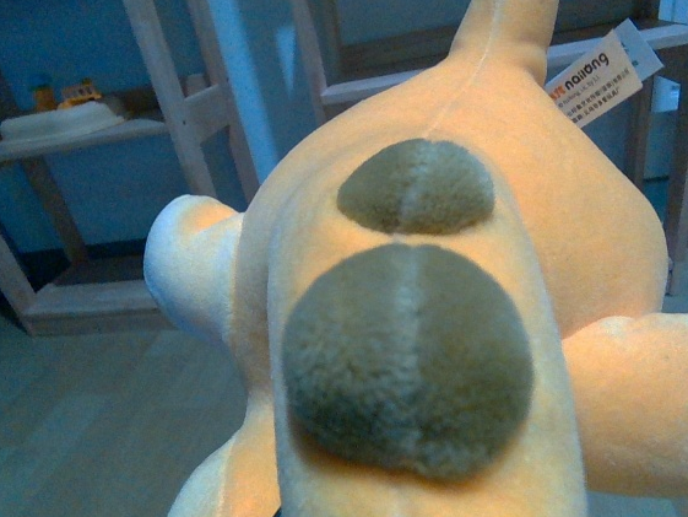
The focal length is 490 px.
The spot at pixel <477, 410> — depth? Approximately 6.2 centimetres
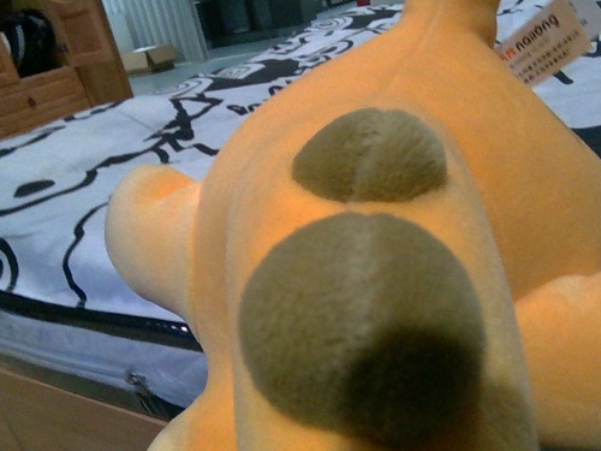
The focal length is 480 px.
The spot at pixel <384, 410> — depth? Approximately 7.8 centimetres
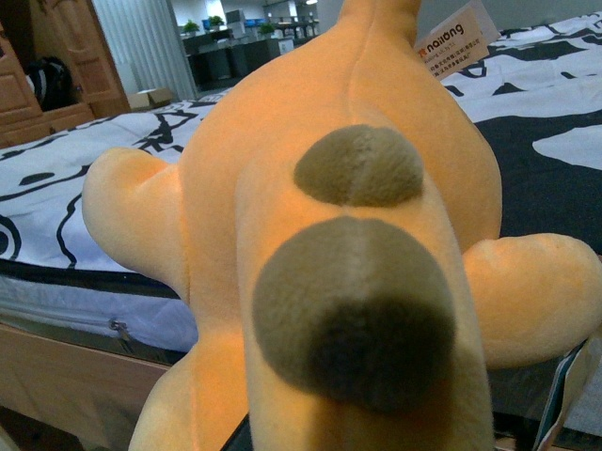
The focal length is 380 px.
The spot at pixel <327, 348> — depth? Approximately 7.5 centimetres
